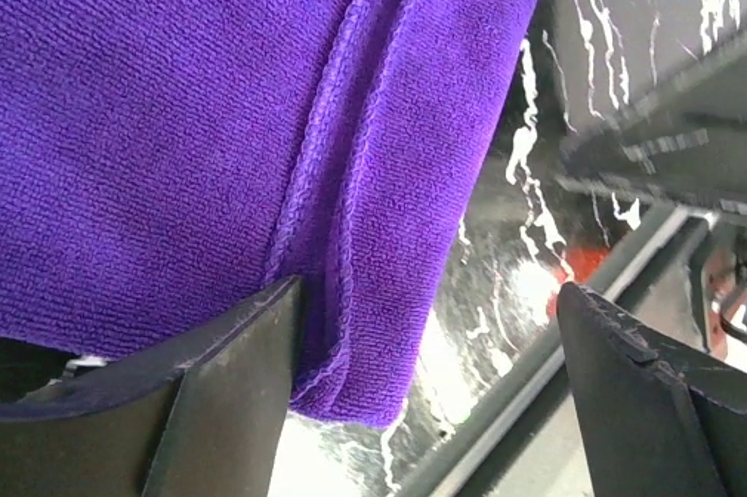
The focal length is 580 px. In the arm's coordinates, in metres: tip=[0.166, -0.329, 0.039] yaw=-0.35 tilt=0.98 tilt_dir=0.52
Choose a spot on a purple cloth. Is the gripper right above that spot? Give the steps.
Purple cloth: at (235, 70)
Where the gripper would land: (399, 288)
Offset right in the image ≈ -0.038 m
Offset up in the image ≈ 0.057 m
Image right, in the arm's axes = (cos(yaw), sin(yaw)) = (cos(-0.35), sin(-0.35)) = (0.939, -0.343)
Image up, in the arm's axes = (-sin(yaw), cos(yaw)) = (0.343, 0.939)
Move = offset right × image right + offset up × image up = -0.038 × (0.939, -0.343) + 0.057 × (0.343, 0.939) = (-0.016, 0.067) m
New position = tip + move = (0.166, -0.329) + (-0.016, 0.067) = (0.150, -0.262) m
Length of the move = √((-0.016)² + 0.067²) = 0.069 m
Lined up (within 0.02 m)? 0.069 ≥ 0.02, so no
